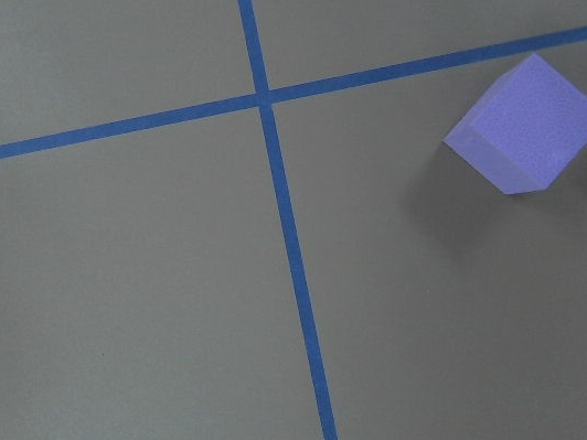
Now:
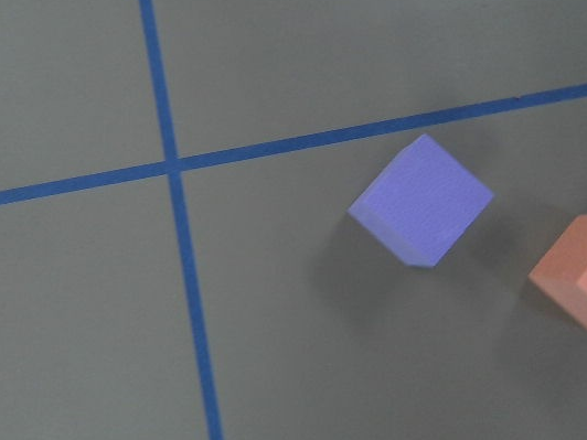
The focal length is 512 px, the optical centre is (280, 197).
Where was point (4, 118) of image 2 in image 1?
[97, 54]
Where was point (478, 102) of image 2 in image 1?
[581, 24]
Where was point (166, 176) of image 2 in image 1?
[257, 109]
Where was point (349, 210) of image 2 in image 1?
[445, 139]
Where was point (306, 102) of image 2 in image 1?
[399, 29]
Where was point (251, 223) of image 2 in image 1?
[344, 154]
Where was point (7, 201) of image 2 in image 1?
[103, 136]
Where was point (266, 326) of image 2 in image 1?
[361, 257]
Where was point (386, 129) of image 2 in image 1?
[483, 55]
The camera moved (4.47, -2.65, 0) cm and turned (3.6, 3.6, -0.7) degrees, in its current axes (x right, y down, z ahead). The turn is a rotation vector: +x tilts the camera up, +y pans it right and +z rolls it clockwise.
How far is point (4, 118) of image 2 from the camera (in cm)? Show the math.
In image 1: (97, 54)
Lens distortion: small
Corrected for the turn = (97, 54) rotated by (-3.6, -3.6, 0.7) degrees = (65, 83)
Shift in x = 65 - 4 = 61 px
Pixels from centre = 65 - 280 = -215 px
Depth = (focal length * move right - pixels from centre * move ahead) / shift = (512 * 4.47 - (-215) * 0) / 61 = (2288.64 - 0) / 61 = 2288.64 / 61 = 37.5 cm
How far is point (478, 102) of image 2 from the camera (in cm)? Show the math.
In image 1: (581, 24)
Lens distortion: small
Corrected for the turn = (581, 24) rotated by (-3.6, -3.6, 0.7) degrees = (536, 68)
Shift in x = 536 - 478 = 58 px
Pixels from centre = 536 - 280 = 256 px
Depth = (focal length * move right - pixels from centre * move ahead) / shift = (512 * 4.47 - 256 * 0) / 58 = (2288.64 - 0) / 58 = 2288.64 / 58 = 39.5 cm
